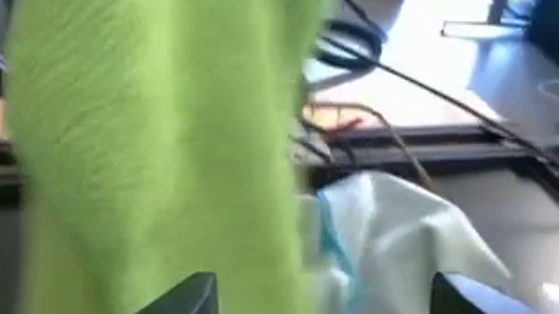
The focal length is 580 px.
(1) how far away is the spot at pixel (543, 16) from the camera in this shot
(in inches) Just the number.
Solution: 146.5
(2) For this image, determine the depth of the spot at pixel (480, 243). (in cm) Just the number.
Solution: 35.2
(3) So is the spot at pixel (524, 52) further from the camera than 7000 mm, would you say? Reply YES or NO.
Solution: NO
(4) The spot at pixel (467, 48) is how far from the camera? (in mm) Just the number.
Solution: 3576
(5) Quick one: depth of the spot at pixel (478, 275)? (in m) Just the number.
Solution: 0.346
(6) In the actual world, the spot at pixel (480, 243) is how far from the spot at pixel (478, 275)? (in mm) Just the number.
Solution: 20
